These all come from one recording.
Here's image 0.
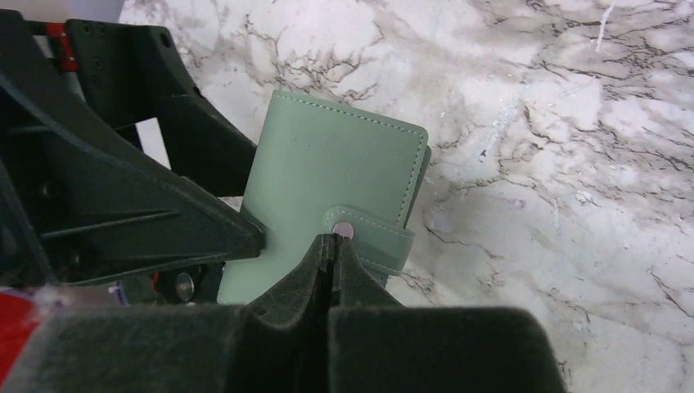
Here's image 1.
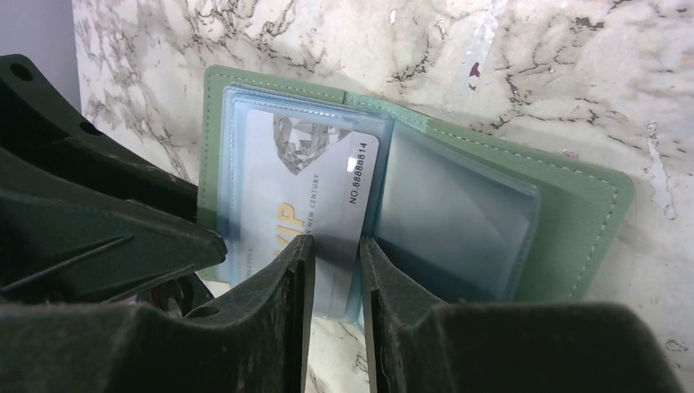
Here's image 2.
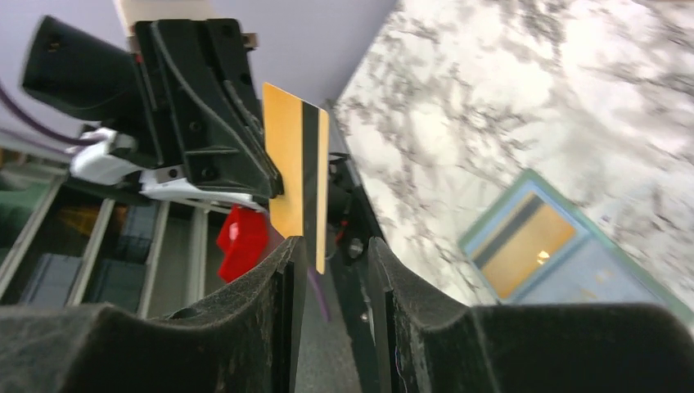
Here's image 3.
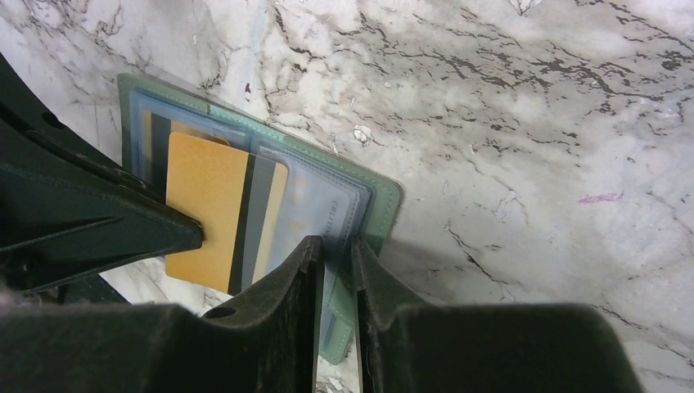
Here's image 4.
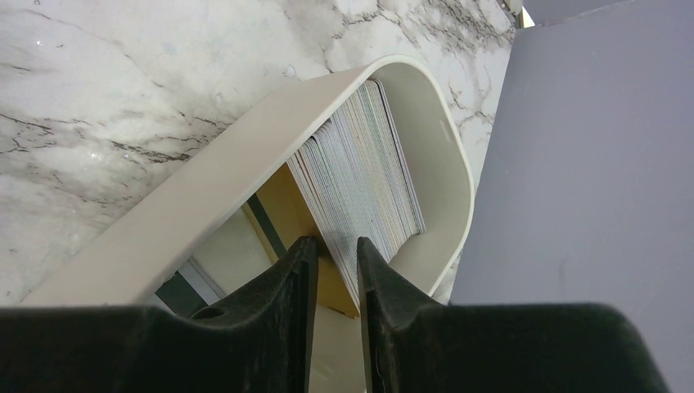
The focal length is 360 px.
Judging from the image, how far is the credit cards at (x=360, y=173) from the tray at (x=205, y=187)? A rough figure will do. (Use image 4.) About 7 cm
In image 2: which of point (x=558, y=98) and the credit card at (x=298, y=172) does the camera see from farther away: Point (x=558, y=98)
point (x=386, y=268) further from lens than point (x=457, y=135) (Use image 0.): No
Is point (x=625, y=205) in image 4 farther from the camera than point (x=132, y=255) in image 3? Yes
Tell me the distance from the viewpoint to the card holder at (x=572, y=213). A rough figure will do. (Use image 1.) About 10 cm
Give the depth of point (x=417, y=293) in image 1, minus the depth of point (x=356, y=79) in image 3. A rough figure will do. -5 cm
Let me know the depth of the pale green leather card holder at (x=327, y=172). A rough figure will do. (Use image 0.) About 15 cm
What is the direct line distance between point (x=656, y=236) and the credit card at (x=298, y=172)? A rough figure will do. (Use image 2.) About 24 cm
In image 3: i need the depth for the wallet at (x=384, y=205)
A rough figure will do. About 14 cm
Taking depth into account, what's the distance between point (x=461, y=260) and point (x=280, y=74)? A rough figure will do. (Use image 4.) About 27 cm
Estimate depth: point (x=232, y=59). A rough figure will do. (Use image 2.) About 22 cm
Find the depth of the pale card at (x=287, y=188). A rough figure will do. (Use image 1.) About 14 cm
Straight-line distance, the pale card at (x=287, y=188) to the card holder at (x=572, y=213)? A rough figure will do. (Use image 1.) About 10 cm
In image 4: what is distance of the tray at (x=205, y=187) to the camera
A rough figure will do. About 12 cm
